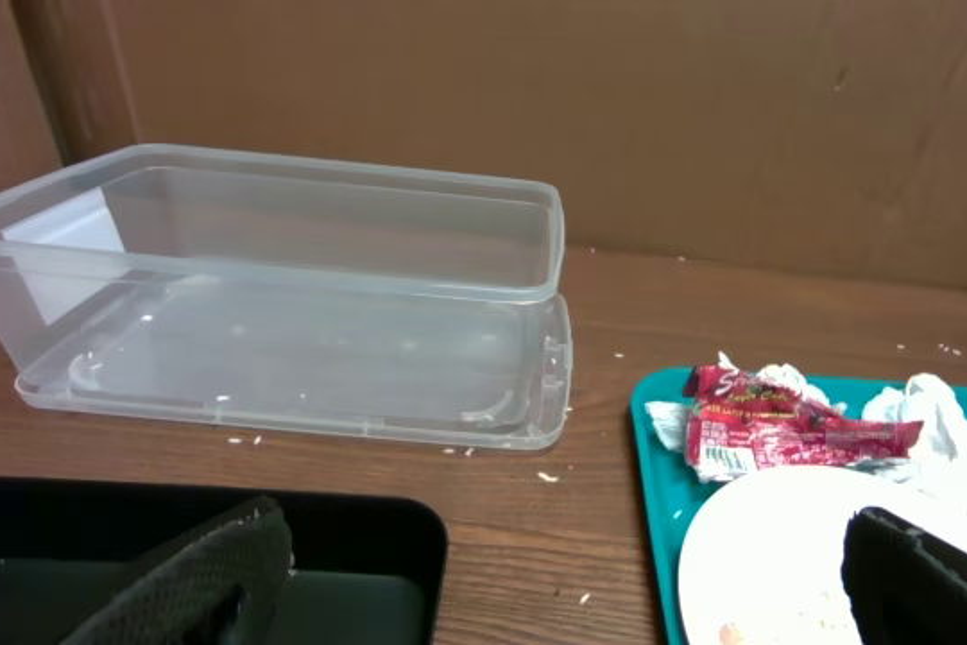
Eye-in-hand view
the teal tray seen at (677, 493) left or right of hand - Right.
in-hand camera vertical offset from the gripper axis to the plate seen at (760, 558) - Down: 15.7cm.
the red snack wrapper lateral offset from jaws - Right: 11.1cm.
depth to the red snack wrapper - 33.9cm.
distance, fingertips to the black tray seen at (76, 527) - 26.2cm.
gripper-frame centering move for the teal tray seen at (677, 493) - Right: 6.1cm / down: 15.6cm.
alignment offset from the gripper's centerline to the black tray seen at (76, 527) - Left: 21.0cm / down: 11.3cm.
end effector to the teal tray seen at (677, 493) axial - 18.0cm.
